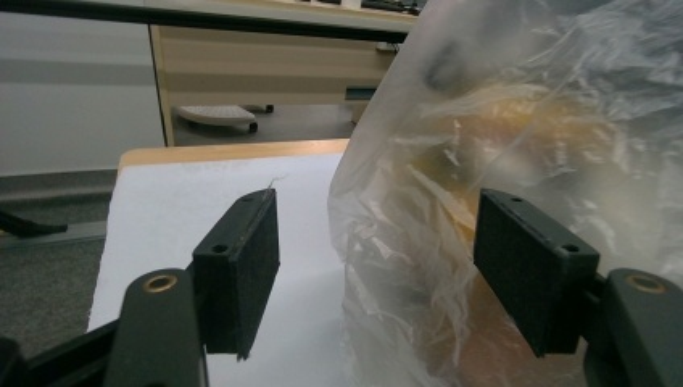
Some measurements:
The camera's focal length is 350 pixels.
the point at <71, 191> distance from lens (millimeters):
1319
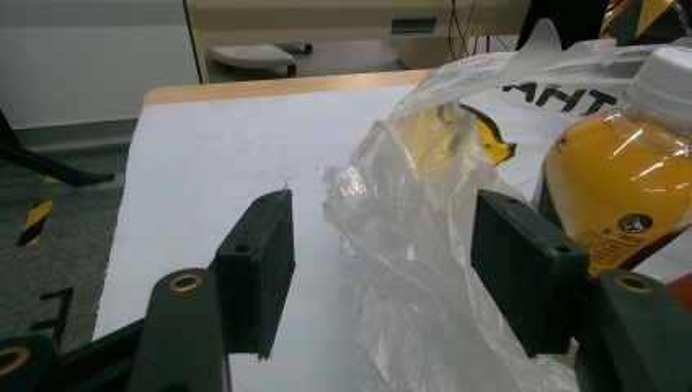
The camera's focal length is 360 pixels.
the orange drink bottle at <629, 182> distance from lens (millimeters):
133
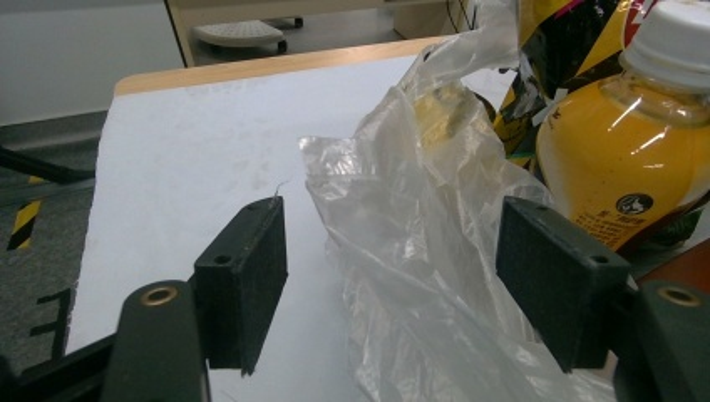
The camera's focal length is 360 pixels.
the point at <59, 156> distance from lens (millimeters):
1203
